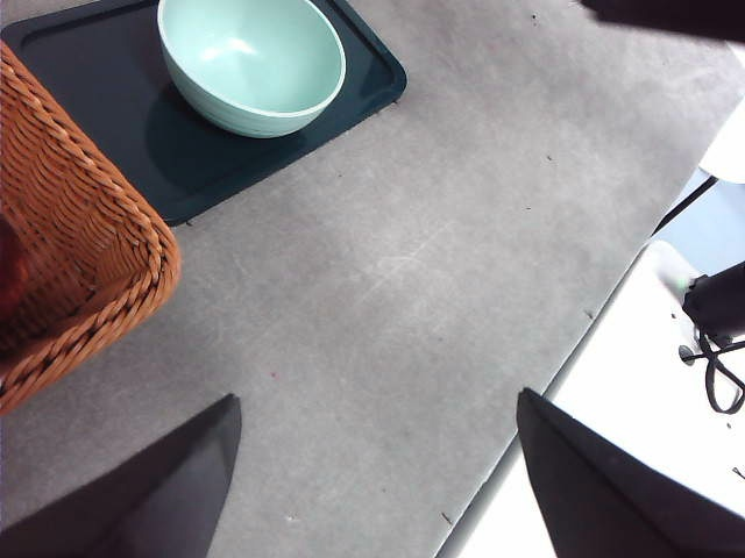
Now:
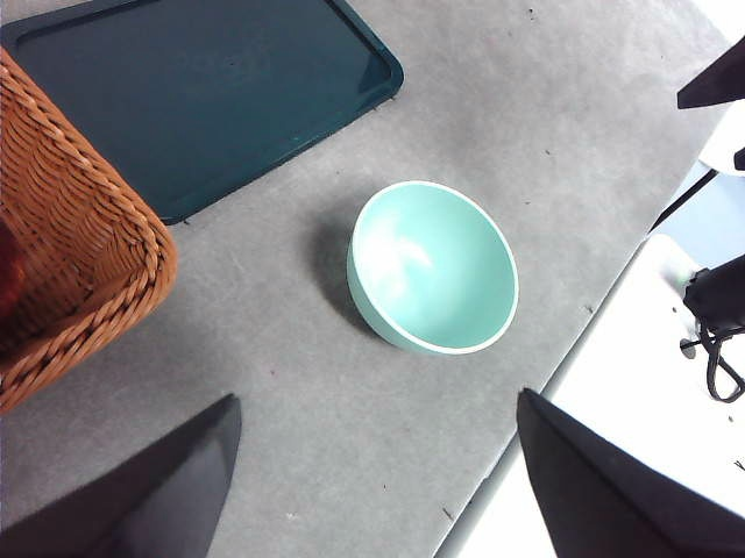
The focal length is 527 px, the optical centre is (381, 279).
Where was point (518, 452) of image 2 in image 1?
[518, 454]
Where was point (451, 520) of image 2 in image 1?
[450, 524]
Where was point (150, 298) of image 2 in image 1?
[153, 299]
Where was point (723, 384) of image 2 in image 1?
[723, 392]
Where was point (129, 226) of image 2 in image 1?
[133, 227]
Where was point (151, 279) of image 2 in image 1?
[155, 280]
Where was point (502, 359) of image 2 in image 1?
[502, 364]
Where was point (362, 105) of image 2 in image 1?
[365, 109]
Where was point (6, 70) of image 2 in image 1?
[11, 70]
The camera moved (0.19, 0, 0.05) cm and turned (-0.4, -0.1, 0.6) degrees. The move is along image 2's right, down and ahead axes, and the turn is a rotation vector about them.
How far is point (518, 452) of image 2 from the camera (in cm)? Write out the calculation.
In image 1: (518, 454)
Lens distortion: small
Corrected for the turn = (518, 454) rotated by (0.4, 0.1, -0.6) degrees = (520, 449)
Shift in y = 449 - 452 = -3 px, too small to triangulate
Depth: about 37.2 cm
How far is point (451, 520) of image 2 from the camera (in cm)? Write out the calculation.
In image 1: (450, 524)
Lens distortion: small
Corrected for the turn = (450, 524) rotated by (0.4, 0.1, -0.6) degrees = (453, 519)
Shift in x = 453 - 451 = 2 px, too small to triangulate
Depth: about 33.2 cm
